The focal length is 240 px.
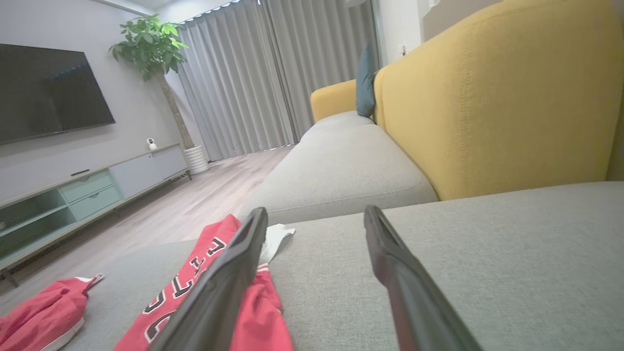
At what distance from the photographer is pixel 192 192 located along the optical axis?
2.487m

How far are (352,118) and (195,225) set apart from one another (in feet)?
4.782

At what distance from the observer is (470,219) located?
33.7 centimetres

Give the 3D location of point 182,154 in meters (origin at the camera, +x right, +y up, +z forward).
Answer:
(-1.644, 0.519, 3.026)

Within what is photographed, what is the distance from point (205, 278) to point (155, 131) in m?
3.725

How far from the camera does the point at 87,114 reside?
87.42 inches

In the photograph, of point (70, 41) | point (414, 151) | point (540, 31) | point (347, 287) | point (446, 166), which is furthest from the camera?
point (70, 41)

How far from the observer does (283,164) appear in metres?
1.038

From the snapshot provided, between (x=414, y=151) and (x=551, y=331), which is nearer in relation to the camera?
(x=551, y=331)

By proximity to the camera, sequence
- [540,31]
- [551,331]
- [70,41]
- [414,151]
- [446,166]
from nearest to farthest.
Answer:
[551,331], [540,31], [446,166], [414,151], [70,41]

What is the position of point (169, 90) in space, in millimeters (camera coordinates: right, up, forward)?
(-1877, 1377, 3111)

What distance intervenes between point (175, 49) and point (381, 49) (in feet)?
8.606

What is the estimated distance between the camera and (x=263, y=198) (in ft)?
2.323

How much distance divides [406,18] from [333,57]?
5.742 ft

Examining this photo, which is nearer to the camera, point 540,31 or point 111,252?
point 540,31

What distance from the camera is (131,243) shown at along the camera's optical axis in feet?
5.300

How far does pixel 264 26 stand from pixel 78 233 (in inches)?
129.79

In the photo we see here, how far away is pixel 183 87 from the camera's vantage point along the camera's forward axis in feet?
12.413

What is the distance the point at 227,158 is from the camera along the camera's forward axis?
162.02 inches

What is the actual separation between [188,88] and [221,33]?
98.4 cm

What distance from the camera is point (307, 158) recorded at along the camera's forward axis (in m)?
0.981

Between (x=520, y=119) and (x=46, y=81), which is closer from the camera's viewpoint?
(x=520, y=119)

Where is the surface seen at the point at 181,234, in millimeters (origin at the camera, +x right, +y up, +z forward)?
(-842, -255, 1539)
